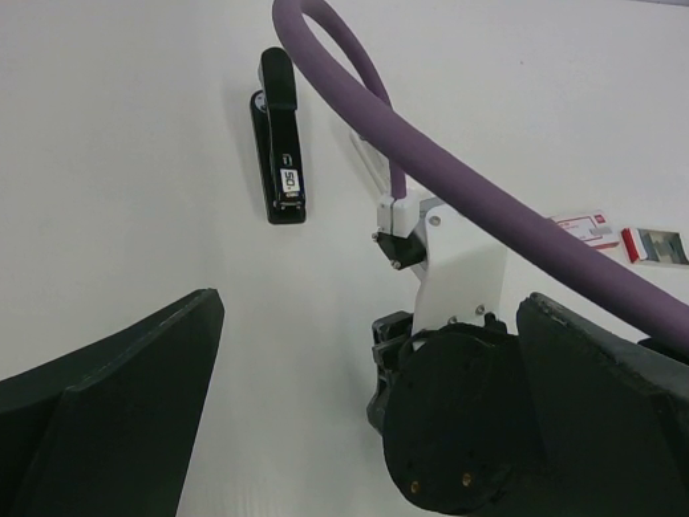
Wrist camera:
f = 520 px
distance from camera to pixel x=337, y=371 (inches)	15.3
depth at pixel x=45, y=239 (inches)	15.5
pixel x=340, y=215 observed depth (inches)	18.1
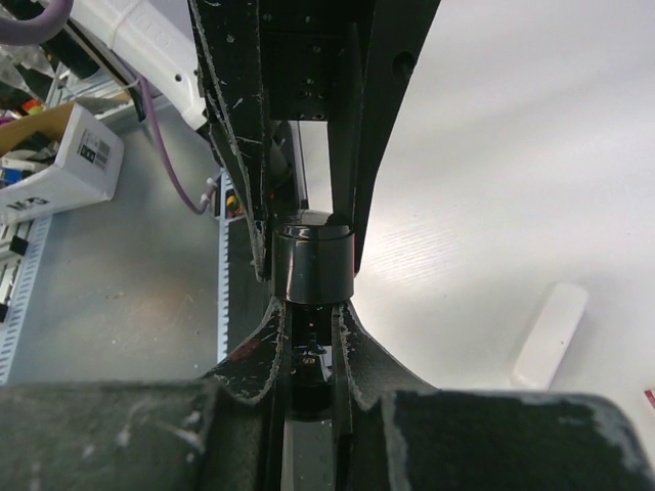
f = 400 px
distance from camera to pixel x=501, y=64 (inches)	20.4
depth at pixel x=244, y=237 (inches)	20.9
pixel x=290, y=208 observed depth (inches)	20.5
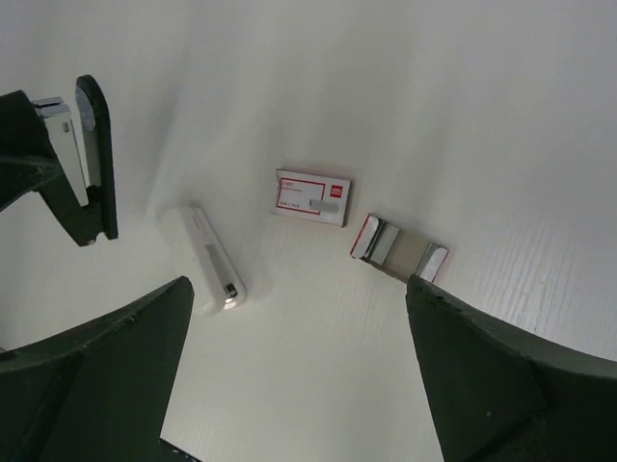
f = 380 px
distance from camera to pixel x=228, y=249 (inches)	14.2
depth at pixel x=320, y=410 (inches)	13.1
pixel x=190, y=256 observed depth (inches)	12.7
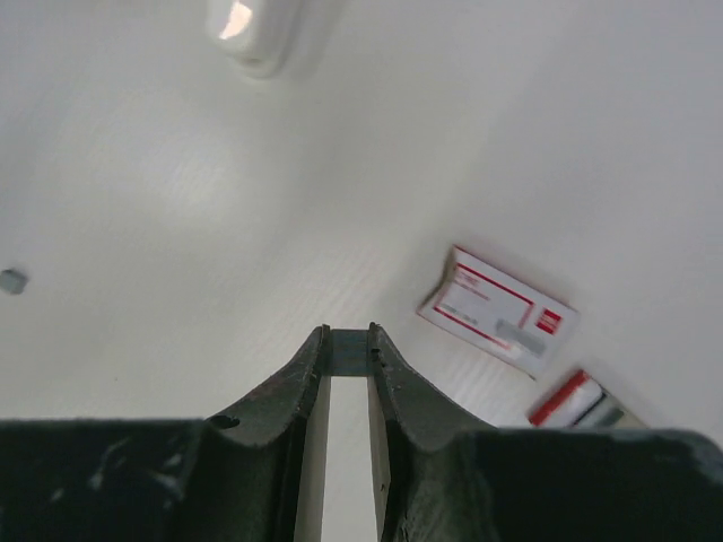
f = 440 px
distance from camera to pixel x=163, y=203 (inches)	9.6
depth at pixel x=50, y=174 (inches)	9.9
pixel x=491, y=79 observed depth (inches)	8.8
